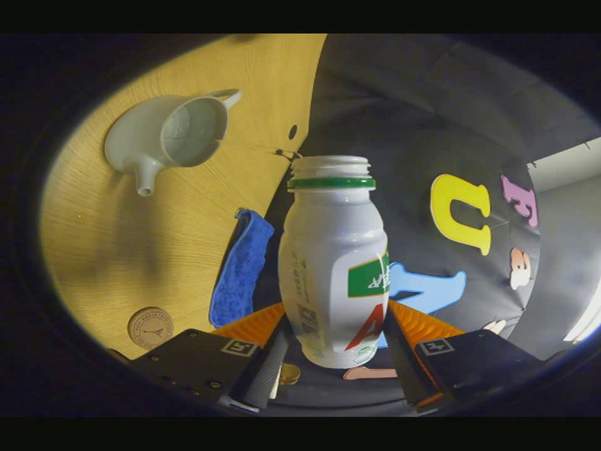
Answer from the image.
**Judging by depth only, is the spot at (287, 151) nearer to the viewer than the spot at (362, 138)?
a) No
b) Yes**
b)

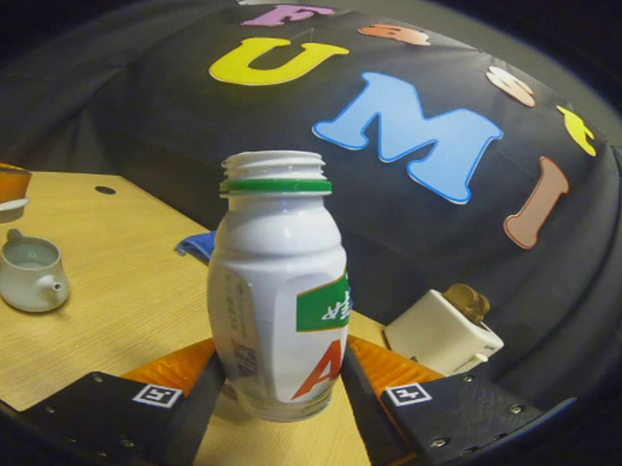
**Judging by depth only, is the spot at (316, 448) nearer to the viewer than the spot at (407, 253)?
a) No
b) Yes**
b)

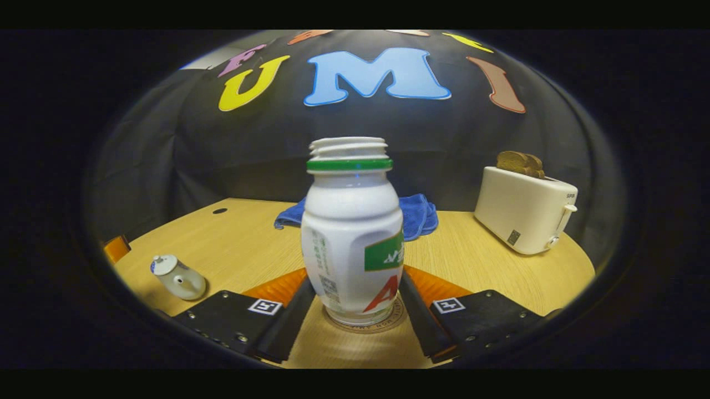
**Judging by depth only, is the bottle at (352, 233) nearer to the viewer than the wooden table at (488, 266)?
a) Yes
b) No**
a)

